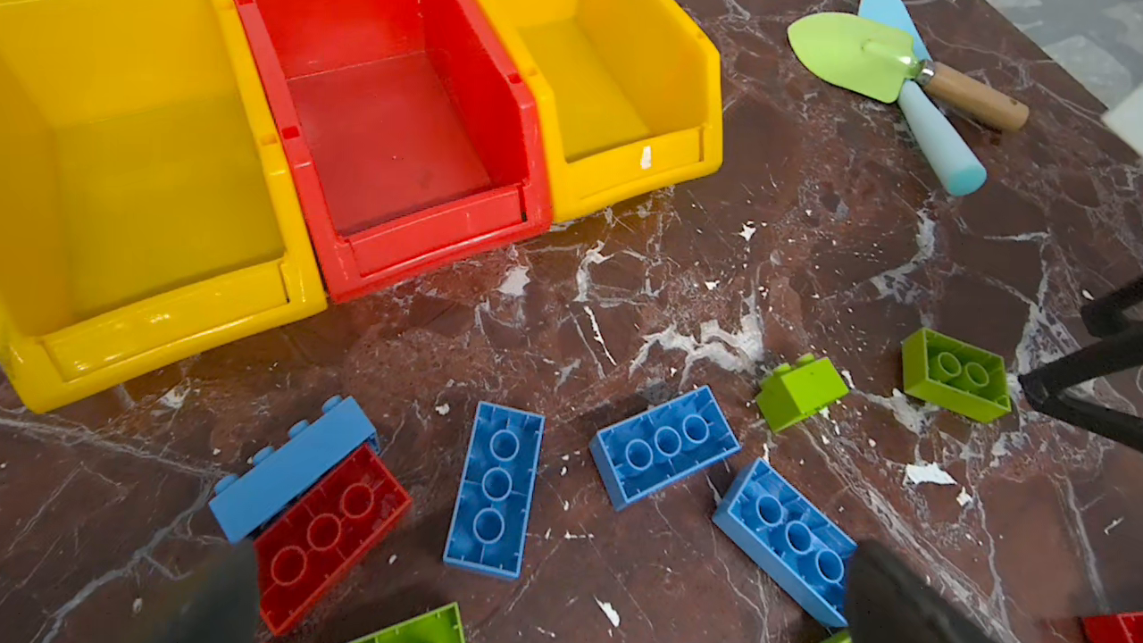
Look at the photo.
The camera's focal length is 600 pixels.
- If the green lego at pixel (955, 376) were dragged vertically to the bottom of the photo, would the bottom-right quarter contain it?
= yes
- Which is less likely to get stuck when fed through a small hole, the yellow bin at pixel (127, 249) or the green lego at pixel (955, 376)?
= the green lego
- Which side of the image, left or right, is farther from the yellow bin at pixel (127, 249)?
= right
